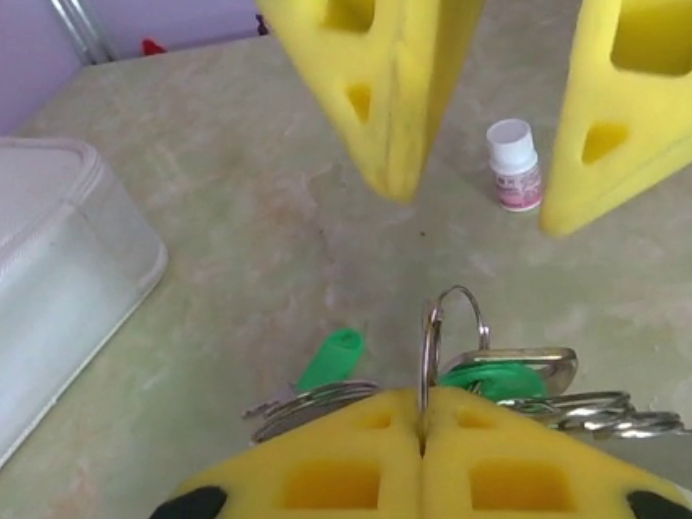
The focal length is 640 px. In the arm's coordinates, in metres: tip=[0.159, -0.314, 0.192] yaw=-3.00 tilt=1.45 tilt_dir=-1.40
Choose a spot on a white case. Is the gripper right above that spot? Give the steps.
White case: pixel (26, 254)
Where the gripper would land: below the image
Offset right in the image: about -0.244 m
Offset up in the image: about 0.185 m
Image right, in the arm's axes = (cos(yaw), sin(yaw)) = (cos(-3.00), sin(-3.00)) = (-0.990, -0.141)
Image up, in the arm's axes = (-sin(yaw), cos(yaw)) = (0.141, -0.990)
Move = offset right * image right + offset up * image up = -0.244 * (-0.990, -0.141) + 0.185 * (0.141, -0.990) = (0.268, -0.149) m
Target = tip + move = (0.159, -0.314) + (0.268, -0.149) = (0.427, -0.463) m
Distance to move = sqrt(0.268^2 + (-0.149)^2) = 0.307 m
Lined up (within 0.02 m)? 0.307 >= 0.02, so no
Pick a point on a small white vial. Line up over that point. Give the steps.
Small white vial: pixel (510, 142)
Where the gripper would land: below the image
Offset right in the image: about 0.015 m
Offset up in the image: about 0.243 m
Image right, in the arm's axes = (cos(yaw), sin(yaw)) = (cos(-3.00), sin(-3.00)) = (-0.990, -0.141)
Image up, in the arm's axes = (-sin(yaw), cos(yaw)) = (0.141, -0.990)
Move = offset right * image right + offset up * image up = 0.015 * (-0.990, -0.141) + 0.243 * (0.141, -0.990) = (0.019, -0.243) m
Target = tip + move = (0.159, -0.314) + (0.019, -0.243) = (0.178, -0.557) m
Distance to move = sqrt(0.019^2 + (-0.243)^2) = 0.244 m
Already lined up (within 0.02 m)? 0.244 >= 0.02, so no
